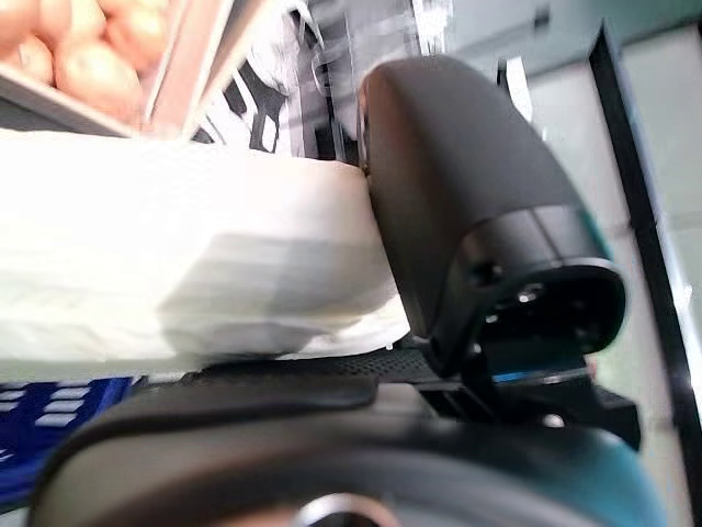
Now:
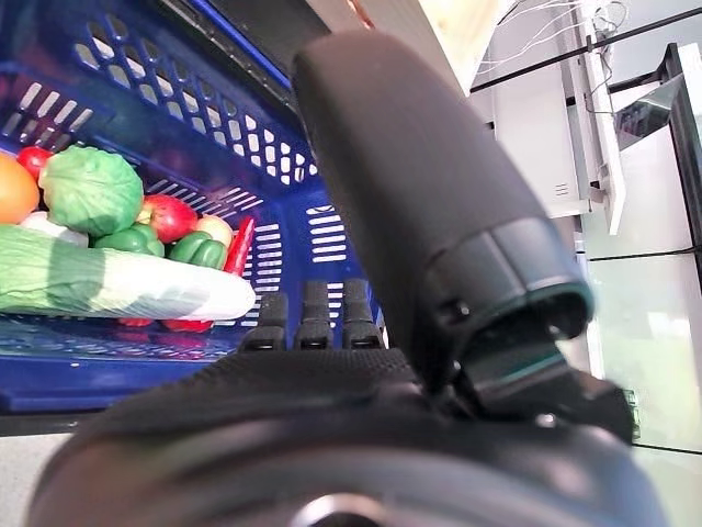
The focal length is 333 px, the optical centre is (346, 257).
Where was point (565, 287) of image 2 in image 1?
on the gripper
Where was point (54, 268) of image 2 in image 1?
out of view
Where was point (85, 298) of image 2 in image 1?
out of view
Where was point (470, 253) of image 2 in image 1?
moved
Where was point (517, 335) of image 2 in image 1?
on the gripper
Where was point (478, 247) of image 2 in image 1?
moved
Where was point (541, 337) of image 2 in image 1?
on the gripper
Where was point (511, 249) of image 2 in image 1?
moved
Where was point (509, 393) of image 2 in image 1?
on the gripper
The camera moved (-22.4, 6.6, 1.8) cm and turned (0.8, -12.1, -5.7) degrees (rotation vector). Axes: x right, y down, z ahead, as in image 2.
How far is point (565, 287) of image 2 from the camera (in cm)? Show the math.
Same point in image 1: it moves with the camera, so can't triangulate
Estimated depth ≈ 5.2 cm
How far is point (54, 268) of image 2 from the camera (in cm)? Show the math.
Same point in image 1: out of view, so can't triangulate
Estimated depth ≈ 30.8 cm
